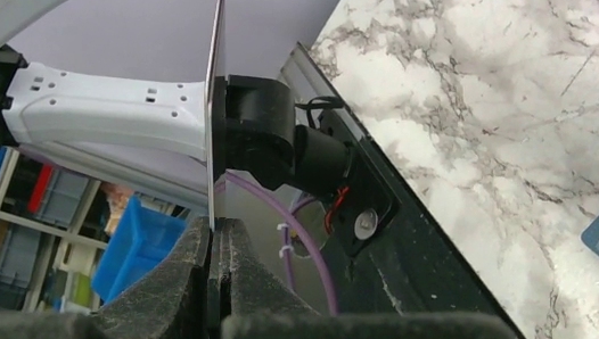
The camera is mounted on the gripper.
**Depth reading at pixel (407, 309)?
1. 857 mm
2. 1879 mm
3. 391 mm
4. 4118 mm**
3. 391 mm

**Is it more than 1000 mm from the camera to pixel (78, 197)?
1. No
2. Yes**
2. Yes

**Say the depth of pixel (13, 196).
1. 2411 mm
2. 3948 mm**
1. 2411 mm

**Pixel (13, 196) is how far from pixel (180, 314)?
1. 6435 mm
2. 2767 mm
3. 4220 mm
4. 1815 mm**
2. 2767 mm

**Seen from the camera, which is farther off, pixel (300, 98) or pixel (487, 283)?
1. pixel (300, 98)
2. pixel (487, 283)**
1. pixel (300, 98)

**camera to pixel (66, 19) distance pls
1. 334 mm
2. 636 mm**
2. 636 mm

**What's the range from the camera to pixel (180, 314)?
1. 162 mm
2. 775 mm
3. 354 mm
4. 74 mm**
4. 74 mm

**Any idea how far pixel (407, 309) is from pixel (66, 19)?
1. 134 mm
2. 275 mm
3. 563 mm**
3. 563 mm

